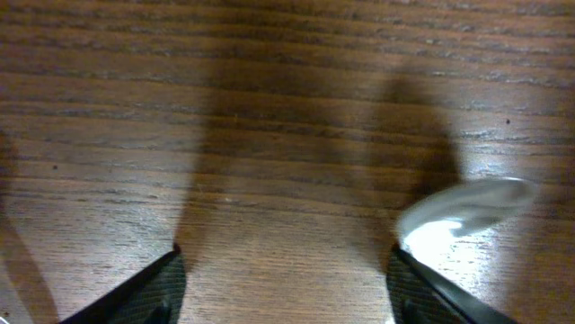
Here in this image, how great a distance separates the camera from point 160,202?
0.282 ft

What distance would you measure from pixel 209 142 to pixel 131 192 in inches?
1.16

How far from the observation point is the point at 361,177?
0.08 m

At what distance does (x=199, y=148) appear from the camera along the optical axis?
3.08 inches

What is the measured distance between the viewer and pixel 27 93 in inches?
2.84

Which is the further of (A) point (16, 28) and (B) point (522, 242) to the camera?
(B) point (522, 242)

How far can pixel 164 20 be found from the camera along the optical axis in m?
0.07

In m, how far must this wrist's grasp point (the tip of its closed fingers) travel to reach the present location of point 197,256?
0.03

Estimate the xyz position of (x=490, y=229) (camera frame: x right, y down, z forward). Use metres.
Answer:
(0.063, 0.021, 0.090)

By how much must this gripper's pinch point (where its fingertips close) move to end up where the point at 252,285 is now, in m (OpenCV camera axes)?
(-0.011, 0.009, 0.006)

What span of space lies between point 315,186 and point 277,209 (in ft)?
0.04

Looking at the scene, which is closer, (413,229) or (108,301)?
(108,301)

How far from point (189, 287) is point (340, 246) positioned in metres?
0.06

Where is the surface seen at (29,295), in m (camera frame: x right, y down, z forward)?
(-0.094, 0.048, 0.105)

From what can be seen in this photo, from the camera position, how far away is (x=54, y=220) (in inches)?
3.53

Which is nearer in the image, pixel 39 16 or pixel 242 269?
pixel 39 16

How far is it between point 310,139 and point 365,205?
0.03 metres

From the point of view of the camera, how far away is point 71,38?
6.6 centimetres

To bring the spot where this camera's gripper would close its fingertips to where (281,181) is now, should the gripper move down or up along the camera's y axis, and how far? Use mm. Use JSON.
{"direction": "up", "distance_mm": 28}

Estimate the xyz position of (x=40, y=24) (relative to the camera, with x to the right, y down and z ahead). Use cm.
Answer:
(-5.6, -3.1, 6.5)

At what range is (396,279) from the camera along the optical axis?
88 mm

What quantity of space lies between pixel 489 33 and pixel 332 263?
0.08 metres

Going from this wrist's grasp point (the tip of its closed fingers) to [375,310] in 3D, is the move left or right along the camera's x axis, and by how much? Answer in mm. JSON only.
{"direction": "right", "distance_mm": 33}

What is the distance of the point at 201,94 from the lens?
0.07 metres
